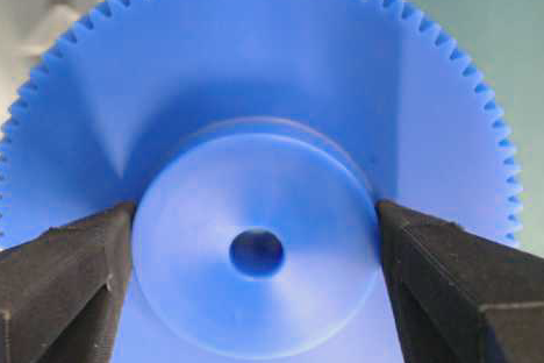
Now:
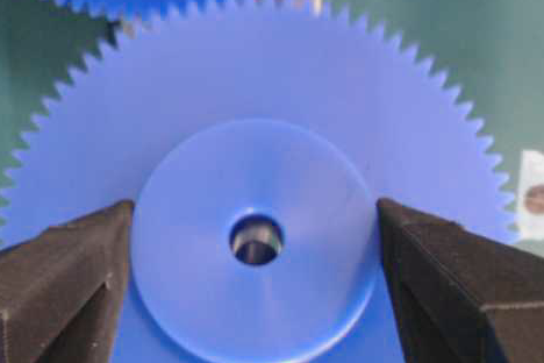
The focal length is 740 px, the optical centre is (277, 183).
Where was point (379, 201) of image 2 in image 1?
moved
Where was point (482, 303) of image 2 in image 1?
on the gripper
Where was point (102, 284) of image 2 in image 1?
on the gripper
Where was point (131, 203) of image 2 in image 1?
moved
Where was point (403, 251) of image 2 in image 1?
on the gripper
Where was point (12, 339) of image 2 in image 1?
on the gripper
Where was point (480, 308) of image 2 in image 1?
on the gripper
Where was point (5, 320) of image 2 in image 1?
on the gripper
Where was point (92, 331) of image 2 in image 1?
on the gripper
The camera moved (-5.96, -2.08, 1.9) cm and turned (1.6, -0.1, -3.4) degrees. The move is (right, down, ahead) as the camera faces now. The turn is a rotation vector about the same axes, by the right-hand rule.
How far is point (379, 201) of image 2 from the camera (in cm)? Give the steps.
Same point in image 1: it moved, so can't triangulate
Depth by eye ≈ 15.9 cm
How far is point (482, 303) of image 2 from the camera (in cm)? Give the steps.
Same point in image 1: it moves with the camera, so can't triangulate
Depth by eye ≈ 10.1 cm
